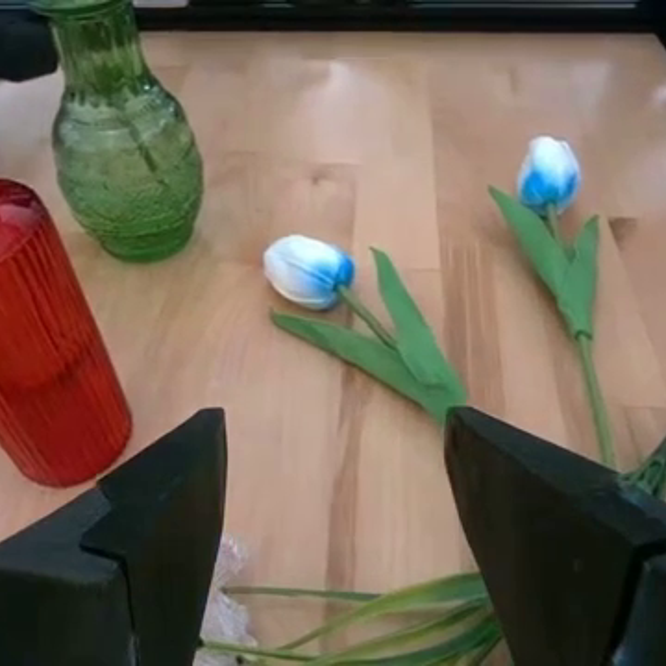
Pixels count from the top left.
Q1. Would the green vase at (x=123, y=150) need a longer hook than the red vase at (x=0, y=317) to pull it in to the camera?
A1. yes

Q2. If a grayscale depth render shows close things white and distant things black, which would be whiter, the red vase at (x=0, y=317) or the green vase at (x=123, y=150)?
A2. the red vase

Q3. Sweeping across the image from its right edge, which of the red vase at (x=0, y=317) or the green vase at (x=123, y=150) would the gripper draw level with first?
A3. the green vase

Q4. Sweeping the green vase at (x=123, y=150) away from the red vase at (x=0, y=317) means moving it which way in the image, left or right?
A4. right

